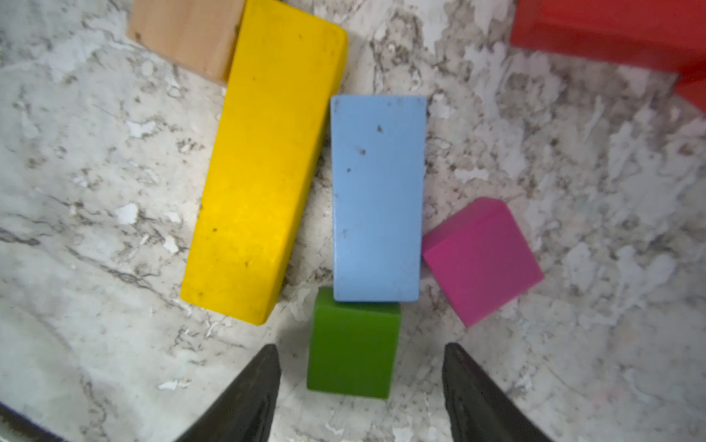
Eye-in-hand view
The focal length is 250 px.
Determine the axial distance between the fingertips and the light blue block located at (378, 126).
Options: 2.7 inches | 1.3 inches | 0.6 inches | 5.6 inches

0.6 inches

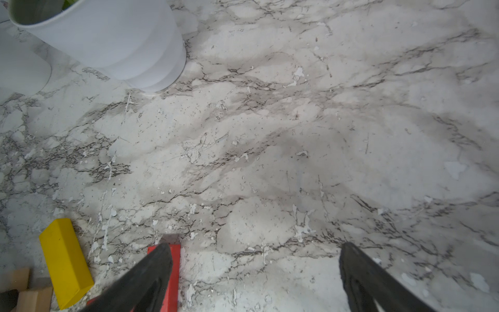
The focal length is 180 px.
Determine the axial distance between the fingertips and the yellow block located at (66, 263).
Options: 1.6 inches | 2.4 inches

2.4 inches

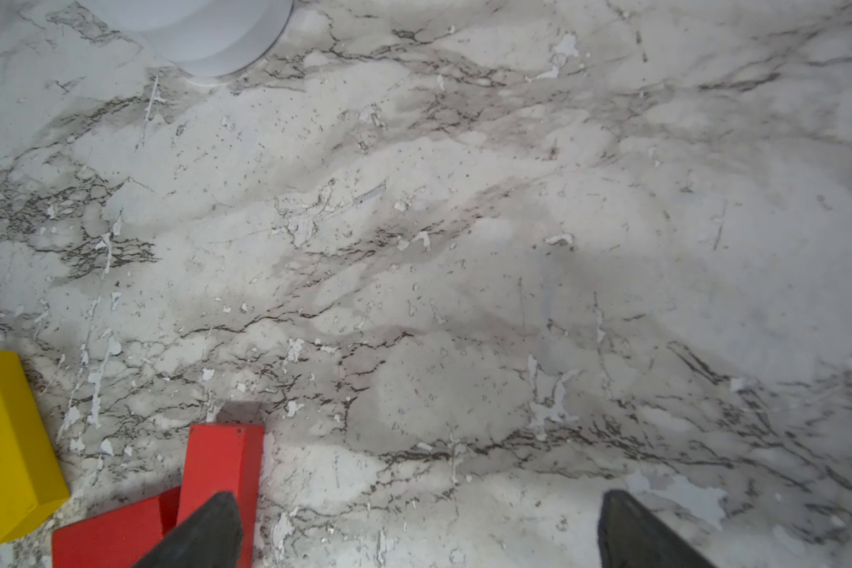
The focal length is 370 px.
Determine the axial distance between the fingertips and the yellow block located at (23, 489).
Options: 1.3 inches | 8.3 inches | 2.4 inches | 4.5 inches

2.4 inches

